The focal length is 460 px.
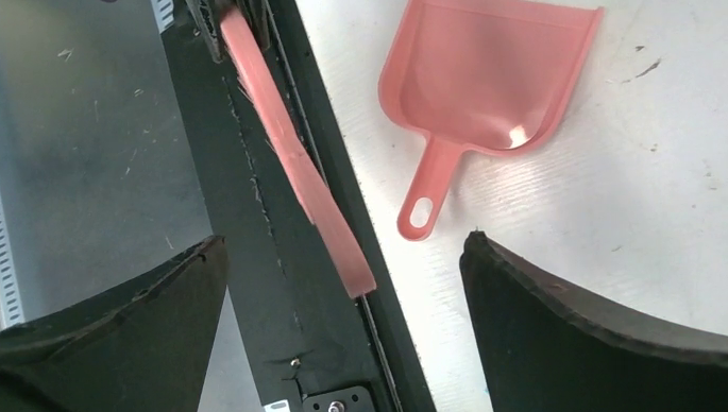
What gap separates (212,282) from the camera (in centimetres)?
12.9

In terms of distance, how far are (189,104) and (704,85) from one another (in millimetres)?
445

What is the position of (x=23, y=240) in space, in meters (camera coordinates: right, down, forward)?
(-0.450, 0.046, 0.580)

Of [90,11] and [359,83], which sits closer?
[359,83]

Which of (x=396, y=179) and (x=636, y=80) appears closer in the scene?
(x=636, y=80)

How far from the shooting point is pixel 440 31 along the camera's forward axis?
0.372m

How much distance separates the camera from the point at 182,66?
47.6 centimetres

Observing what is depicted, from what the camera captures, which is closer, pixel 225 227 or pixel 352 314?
pixel 352 314

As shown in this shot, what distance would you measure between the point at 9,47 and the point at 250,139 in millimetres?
445

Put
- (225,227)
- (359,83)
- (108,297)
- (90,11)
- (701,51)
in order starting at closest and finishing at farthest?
(108,297), (701,51), (359,83), (225,227), (90,11)

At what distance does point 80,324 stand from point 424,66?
0.346 meters

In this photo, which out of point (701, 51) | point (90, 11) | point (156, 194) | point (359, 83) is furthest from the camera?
point (90, 11)

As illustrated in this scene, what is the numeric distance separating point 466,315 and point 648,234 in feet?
0.463

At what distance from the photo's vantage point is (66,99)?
21.76 inches

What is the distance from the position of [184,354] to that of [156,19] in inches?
19.43

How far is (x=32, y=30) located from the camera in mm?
584

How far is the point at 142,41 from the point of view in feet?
1.645

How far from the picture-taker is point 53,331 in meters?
0.070

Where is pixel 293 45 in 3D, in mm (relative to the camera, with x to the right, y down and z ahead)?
(-69, -155, 431)

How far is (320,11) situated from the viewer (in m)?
0.414

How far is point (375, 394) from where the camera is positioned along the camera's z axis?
39.7 centimetres

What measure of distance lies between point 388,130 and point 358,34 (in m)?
0.092

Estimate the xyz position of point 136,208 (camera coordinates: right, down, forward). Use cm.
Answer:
(-25.8, 0.3, 50.1)
